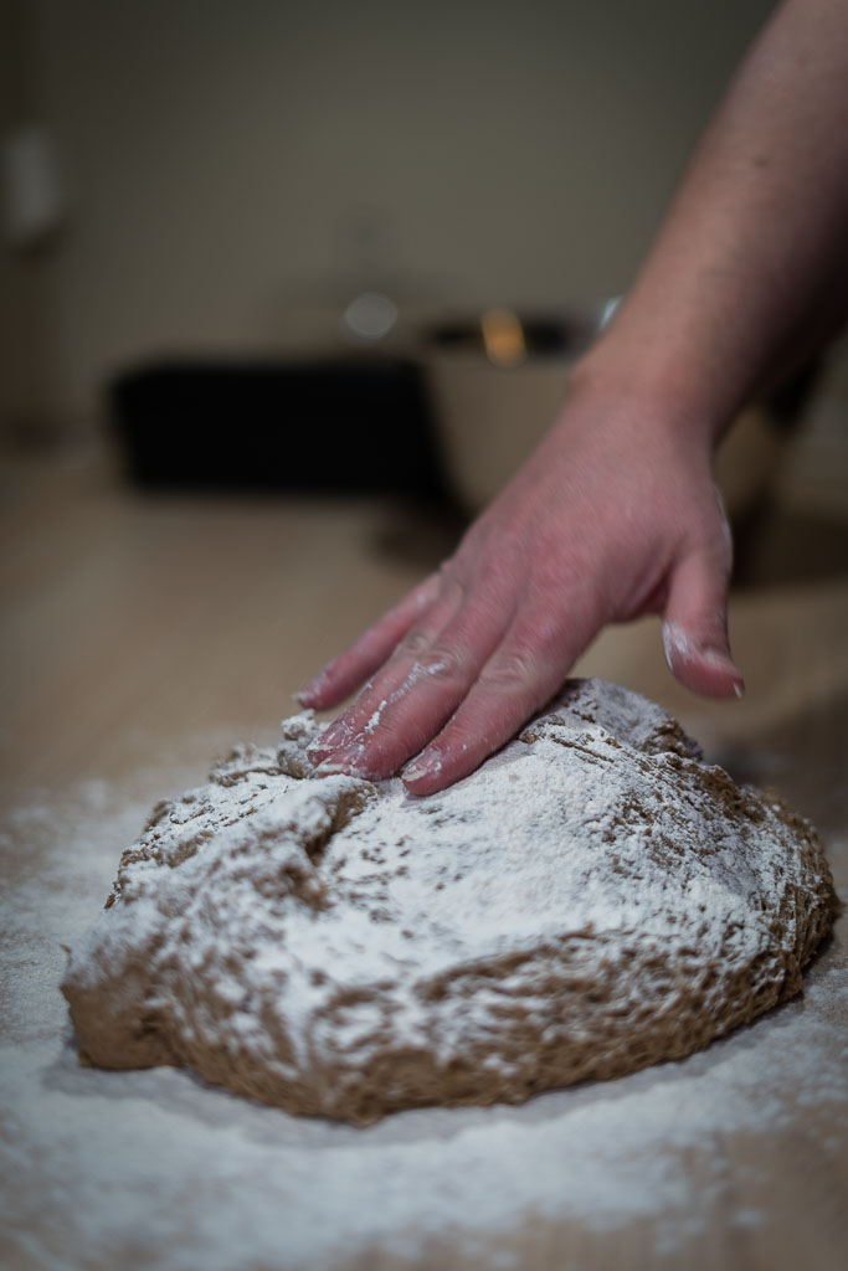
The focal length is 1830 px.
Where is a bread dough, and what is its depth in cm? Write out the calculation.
Position in the image: (451, 921)
Edge pixels: (68, 972), (826, 870)
Span in pixels = √((826 - 68)² + (972 - 870)²) = 765 px
Actual span ≈ 28.0 cm
Depth = focal length · actual span / span in pixels = 1830 · 28.0 / 765 = 67.0 cm
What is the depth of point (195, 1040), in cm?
65.8
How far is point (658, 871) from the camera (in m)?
0.697
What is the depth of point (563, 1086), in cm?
65.8
